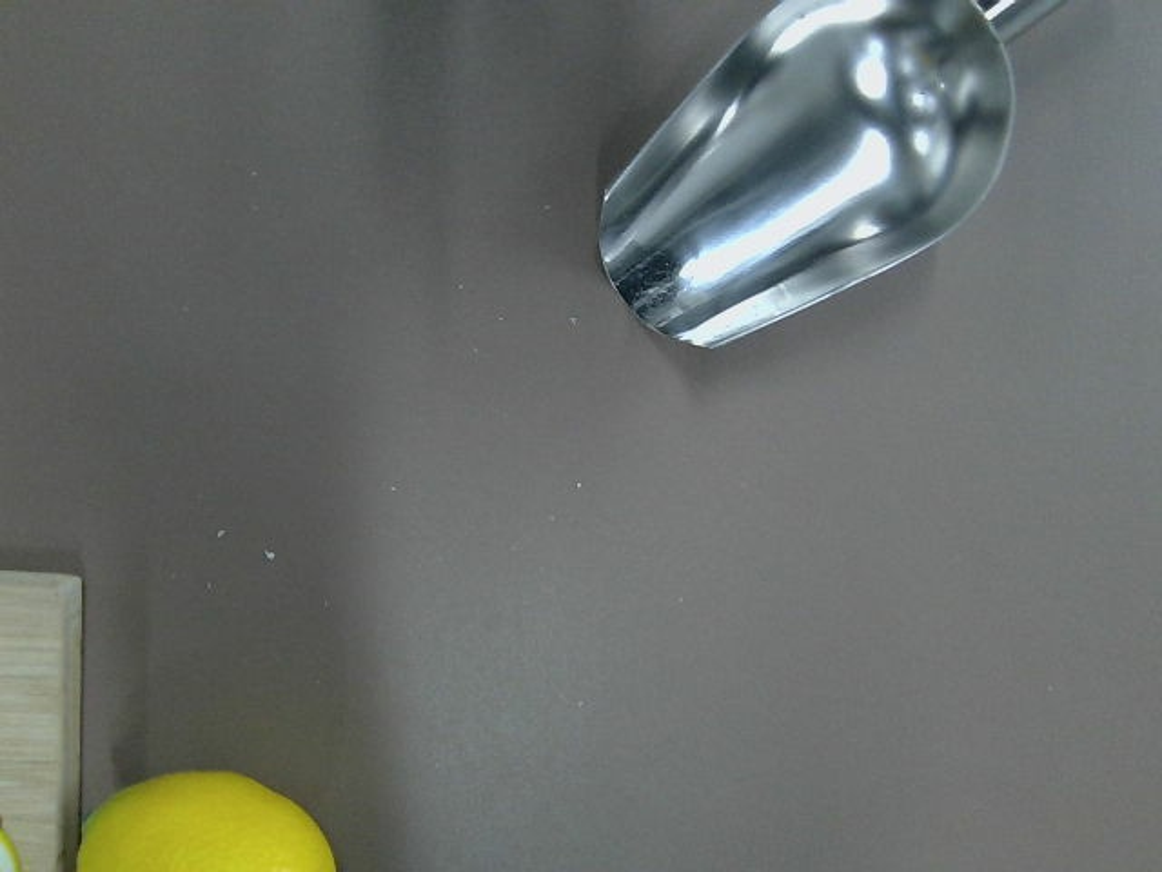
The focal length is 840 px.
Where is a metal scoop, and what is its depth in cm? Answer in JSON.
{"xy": [841, 140], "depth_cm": 29.8}
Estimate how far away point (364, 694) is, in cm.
32.5
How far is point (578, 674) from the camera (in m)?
0.333
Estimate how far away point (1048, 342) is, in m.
0.341
